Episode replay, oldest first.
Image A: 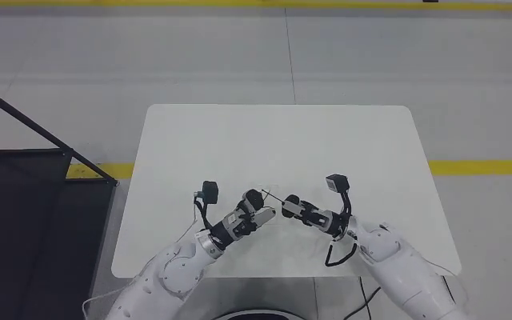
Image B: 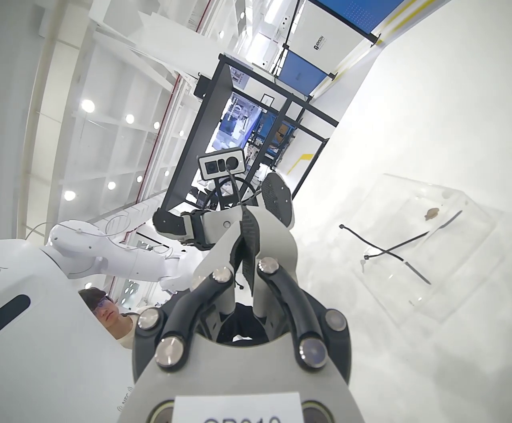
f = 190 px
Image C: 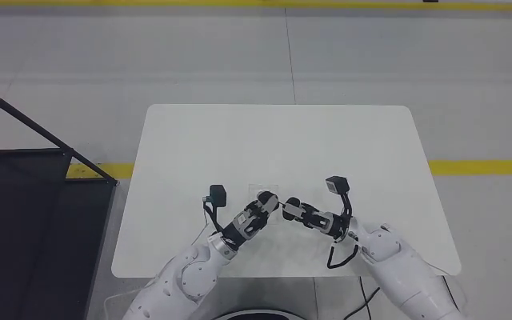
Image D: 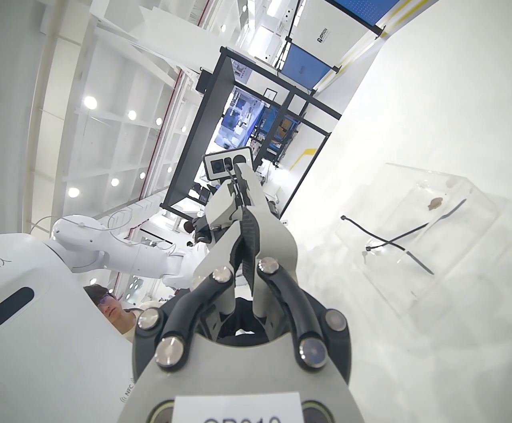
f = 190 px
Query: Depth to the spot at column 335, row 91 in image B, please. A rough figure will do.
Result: Its depth is about 2158 millimeters.
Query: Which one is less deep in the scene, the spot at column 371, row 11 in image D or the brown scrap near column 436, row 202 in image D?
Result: The brown scrap near column 436, row 202 in image D is in front.
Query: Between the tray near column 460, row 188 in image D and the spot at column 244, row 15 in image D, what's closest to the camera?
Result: The tray near column 460, row 188 in image D is the nearer one.
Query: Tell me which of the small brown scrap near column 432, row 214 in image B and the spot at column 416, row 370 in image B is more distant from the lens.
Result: That would be the small brown scrap near column 432, row 214 in image B.
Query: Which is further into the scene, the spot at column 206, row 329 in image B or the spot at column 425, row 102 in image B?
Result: I think the spot at column 425, row 102 in image B.
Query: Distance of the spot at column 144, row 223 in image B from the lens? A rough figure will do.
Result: Maybe 4345 millimeters.
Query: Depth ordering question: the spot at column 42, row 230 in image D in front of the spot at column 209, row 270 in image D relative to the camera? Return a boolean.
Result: false
